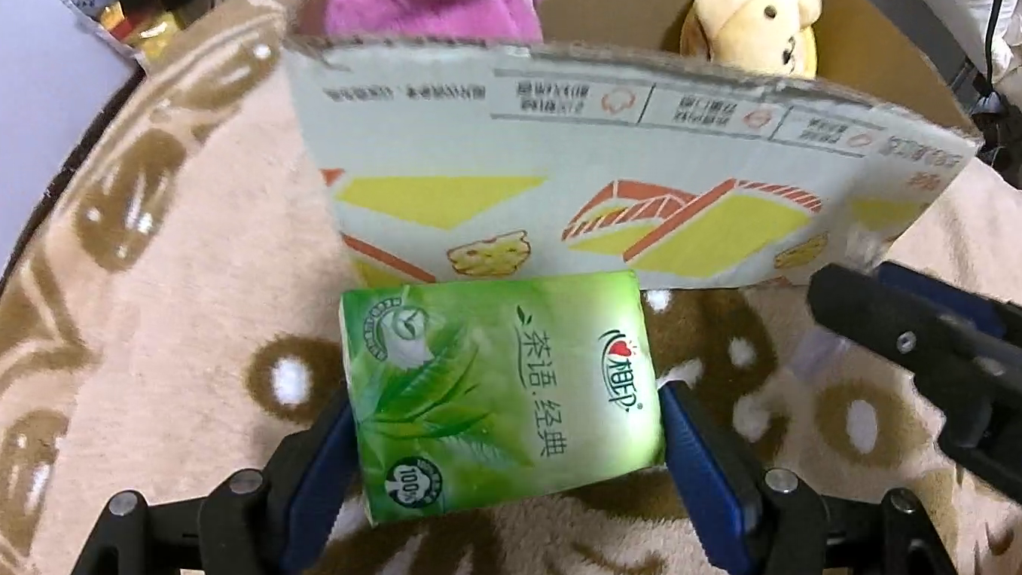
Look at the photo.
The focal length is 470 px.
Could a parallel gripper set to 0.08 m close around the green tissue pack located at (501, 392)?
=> Yes.
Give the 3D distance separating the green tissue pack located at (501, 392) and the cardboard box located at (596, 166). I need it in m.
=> Close to 0.062 m.
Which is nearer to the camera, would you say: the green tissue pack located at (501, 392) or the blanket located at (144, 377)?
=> Going with the green tissue pack.
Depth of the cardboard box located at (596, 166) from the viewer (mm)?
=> It's about 119 mm away.
